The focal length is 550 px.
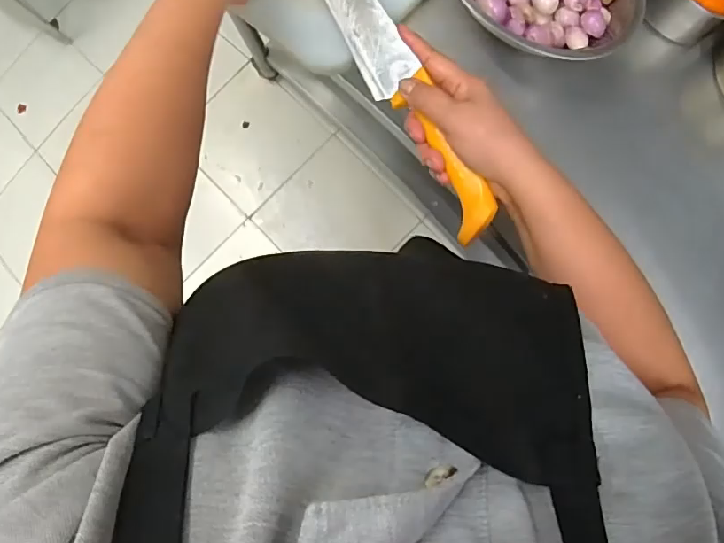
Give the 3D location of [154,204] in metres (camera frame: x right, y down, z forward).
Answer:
(-0.126, -0.042, 0.317)

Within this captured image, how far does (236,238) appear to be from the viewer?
1.323m

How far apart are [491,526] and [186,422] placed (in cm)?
11.9

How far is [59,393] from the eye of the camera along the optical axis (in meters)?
0.182

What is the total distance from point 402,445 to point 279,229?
3.777 feet

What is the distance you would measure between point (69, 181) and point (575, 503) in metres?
0.320

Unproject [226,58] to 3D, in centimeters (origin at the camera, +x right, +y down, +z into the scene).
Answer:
(-31.4, -53.5, 127.2)

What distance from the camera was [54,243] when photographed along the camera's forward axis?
0.942ft

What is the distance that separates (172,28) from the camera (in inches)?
12.81

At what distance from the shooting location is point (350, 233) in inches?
51.68

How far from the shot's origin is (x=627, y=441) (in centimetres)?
21.3

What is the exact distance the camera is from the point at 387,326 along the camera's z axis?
23.2 centimetres

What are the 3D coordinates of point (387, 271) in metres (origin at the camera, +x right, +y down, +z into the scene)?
(0.013, 0.000, 0.281)

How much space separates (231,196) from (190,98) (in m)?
1.003

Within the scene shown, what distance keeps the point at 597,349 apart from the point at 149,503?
20.9cm

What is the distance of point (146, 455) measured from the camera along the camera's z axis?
0.572 feet

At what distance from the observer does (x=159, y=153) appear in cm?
31.5
